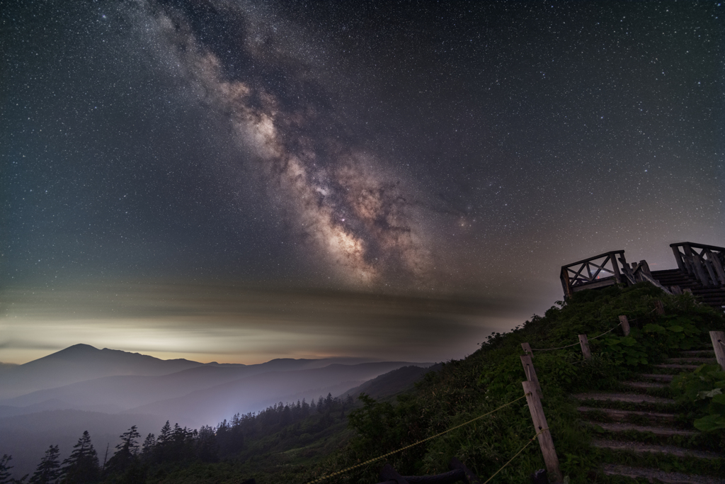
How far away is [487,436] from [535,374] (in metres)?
1.86

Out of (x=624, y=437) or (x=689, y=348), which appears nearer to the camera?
(x=624, y=437)

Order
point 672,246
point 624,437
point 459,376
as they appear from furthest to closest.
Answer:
point 672,246
point 459,376
point 624,437

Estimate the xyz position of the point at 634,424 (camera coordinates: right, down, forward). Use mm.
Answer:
(5060, 3382, 5625)

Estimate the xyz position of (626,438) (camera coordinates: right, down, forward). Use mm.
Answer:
(4630, 3443, 5312)

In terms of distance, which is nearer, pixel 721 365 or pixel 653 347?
pixel 721 365

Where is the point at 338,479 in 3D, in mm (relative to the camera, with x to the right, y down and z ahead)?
(-765, 7654, 9766)

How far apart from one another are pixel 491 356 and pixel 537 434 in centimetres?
651

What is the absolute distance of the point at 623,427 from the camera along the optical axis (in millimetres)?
5555

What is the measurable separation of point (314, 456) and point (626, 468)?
82.5 meters

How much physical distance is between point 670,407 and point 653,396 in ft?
2.50

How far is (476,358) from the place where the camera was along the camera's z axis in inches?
556

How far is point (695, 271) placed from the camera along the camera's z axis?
13977 mm

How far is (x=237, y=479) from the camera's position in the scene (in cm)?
5809

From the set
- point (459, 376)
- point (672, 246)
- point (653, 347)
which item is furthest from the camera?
point (672, 246)

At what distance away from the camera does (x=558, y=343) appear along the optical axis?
9.27 m

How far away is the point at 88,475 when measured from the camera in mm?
74500

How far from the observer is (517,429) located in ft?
19.3

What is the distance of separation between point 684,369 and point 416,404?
666 cm

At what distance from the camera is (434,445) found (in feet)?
22.6

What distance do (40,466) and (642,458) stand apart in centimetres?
12288

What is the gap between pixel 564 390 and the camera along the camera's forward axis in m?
7.18

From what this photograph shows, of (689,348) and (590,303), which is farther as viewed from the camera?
(590,303)
